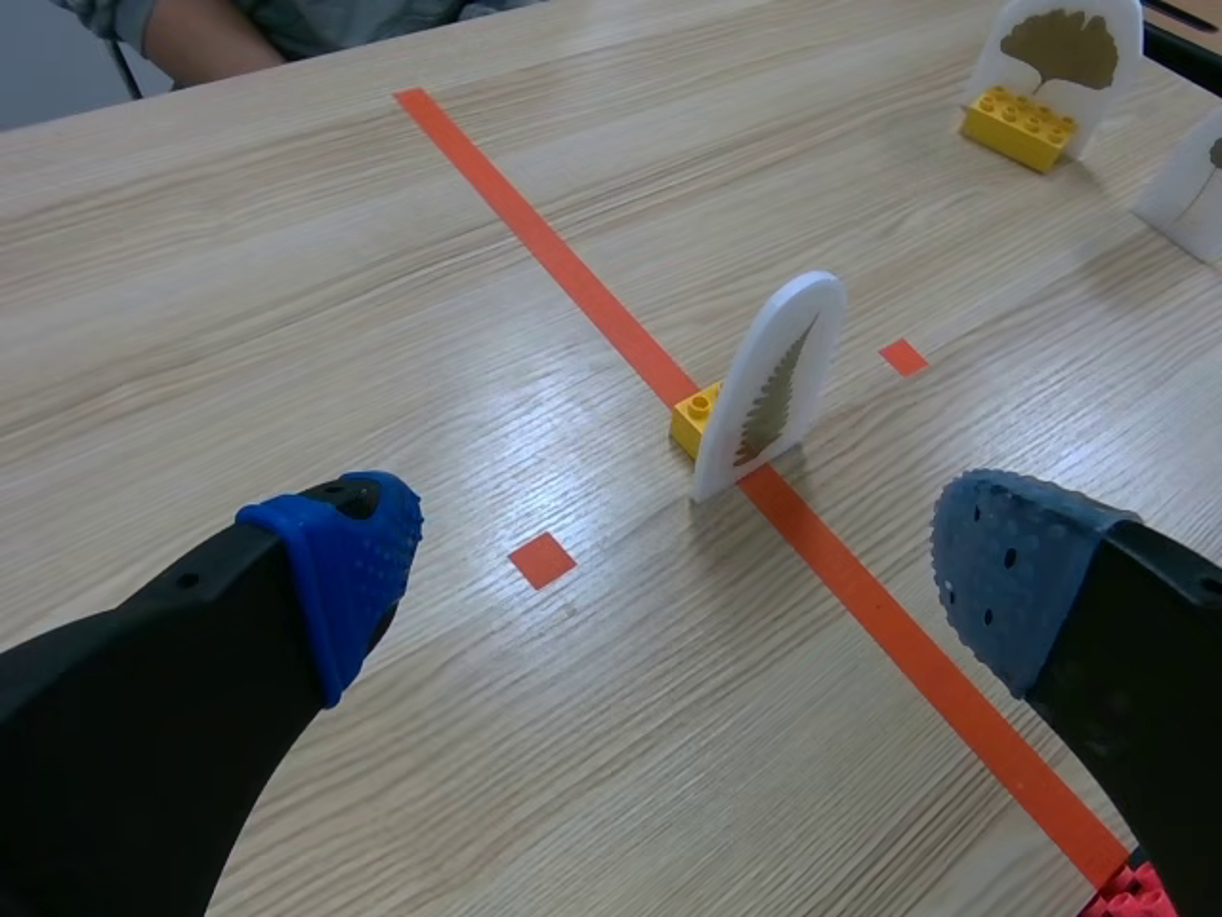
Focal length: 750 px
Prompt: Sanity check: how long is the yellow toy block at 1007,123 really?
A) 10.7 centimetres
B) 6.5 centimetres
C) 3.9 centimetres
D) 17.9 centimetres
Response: B)

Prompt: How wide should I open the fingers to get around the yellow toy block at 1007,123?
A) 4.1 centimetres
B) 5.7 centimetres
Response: A)

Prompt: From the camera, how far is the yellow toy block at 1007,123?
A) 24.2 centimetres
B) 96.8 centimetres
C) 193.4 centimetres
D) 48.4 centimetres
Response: D)

